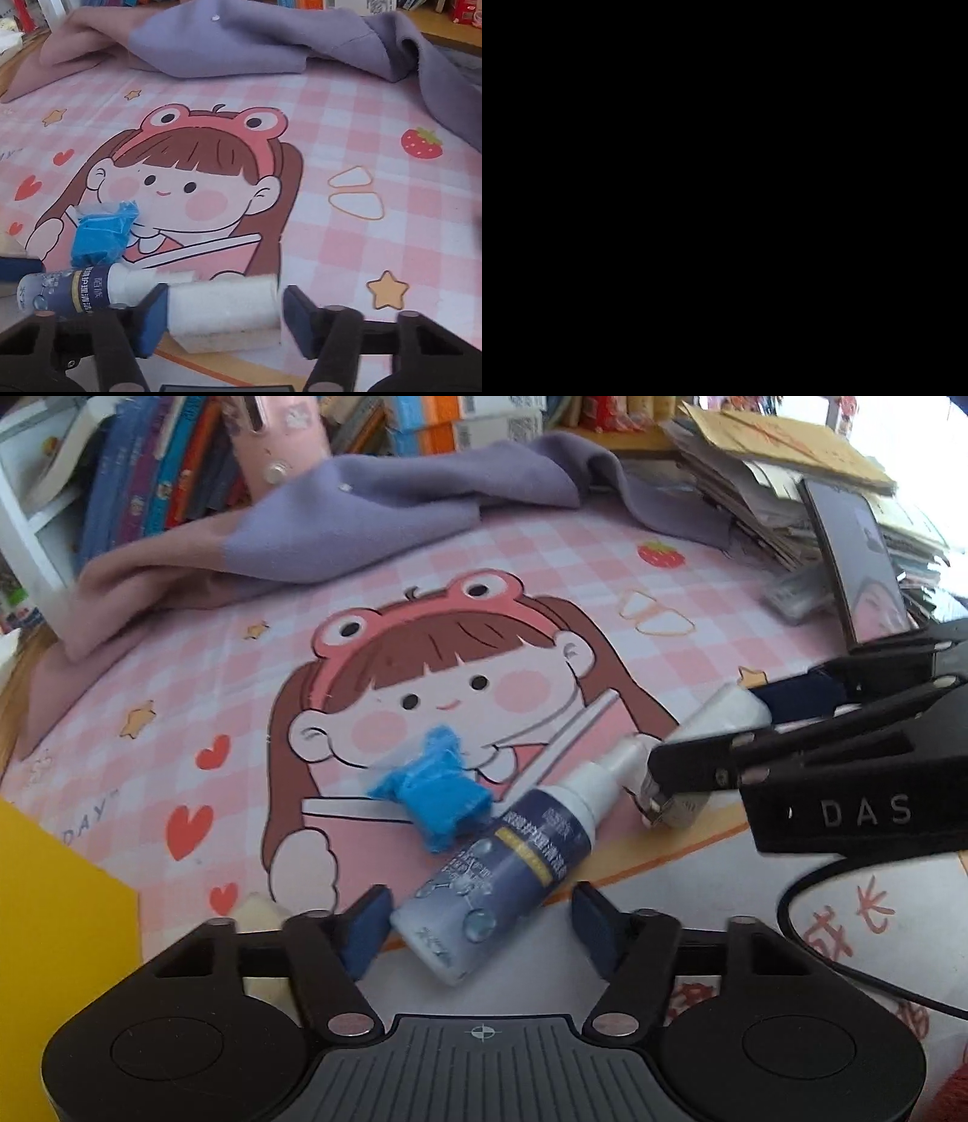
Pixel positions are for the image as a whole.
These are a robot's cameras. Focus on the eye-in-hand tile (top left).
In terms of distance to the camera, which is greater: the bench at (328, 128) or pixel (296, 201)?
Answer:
The bench at (328, 128).
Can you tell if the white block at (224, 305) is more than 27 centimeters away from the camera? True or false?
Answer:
False.
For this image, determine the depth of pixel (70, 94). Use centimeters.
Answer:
40.3 centimeters.
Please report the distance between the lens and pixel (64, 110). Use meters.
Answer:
0.377 meters.
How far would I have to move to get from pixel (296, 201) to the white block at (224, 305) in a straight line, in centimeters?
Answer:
11.9 centimeters.
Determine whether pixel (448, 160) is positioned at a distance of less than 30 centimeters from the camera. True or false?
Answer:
True.
